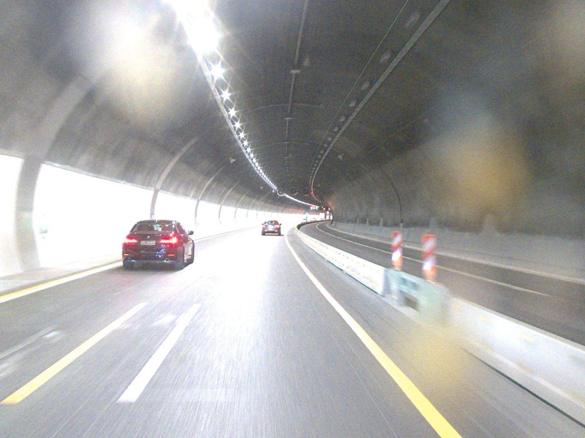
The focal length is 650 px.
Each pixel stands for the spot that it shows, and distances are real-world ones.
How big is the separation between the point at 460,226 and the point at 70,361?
2861 cm

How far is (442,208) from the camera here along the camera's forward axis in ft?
122

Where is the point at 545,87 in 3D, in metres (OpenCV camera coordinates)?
(7.48, -3.72, 19.39)

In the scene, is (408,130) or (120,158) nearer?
(120,158)

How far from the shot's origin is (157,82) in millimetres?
23527

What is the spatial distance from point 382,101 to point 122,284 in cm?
2042

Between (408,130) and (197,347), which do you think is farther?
(408,130)

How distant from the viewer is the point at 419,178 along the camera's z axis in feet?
131

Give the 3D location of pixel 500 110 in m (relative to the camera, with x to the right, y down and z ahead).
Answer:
(7.37, -3.68, 23.21)

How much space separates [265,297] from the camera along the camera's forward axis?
12.9m

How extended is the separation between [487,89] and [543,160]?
10.0ft

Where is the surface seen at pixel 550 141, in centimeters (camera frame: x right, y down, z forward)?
(848, -245, 2156)

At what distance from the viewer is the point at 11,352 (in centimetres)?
731

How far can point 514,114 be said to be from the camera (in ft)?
74.0

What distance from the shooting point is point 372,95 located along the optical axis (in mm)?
31620

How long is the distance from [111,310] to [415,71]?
714 inches

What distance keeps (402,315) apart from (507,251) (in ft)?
55.4

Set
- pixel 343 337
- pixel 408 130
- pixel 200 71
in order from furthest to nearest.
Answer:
pixel 408 130
pixel 200 71
pixel 343 337

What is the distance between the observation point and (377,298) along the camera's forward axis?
13.0 metres

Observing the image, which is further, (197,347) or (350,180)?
(350,180)

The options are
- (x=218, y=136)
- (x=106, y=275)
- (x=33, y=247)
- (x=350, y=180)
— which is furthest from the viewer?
(x=350, y=180)

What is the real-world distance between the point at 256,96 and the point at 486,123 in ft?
46.1

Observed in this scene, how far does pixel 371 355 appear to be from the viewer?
295 inches
